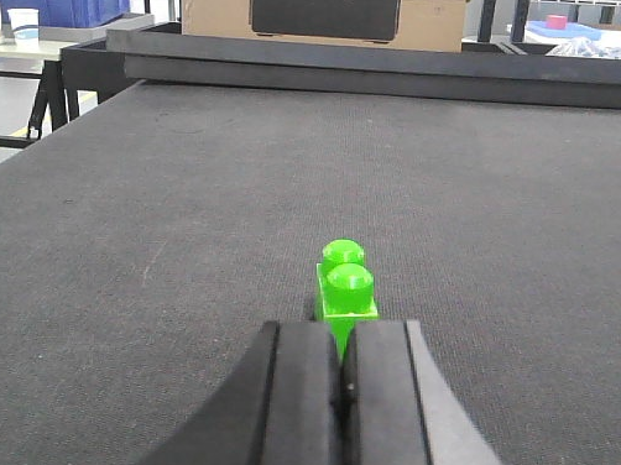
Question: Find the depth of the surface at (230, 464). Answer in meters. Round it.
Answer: Estimated at 0.08 metres.

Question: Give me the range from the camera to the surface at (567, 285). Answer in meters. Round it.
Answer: That's 0.46 metres.

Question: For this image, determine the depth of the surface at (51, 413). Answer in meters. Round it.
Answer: It's roughly 0.32 metres from the lens.

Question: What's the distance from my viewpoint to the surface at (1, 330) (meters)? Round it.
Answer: It's about 0.38 metres away.

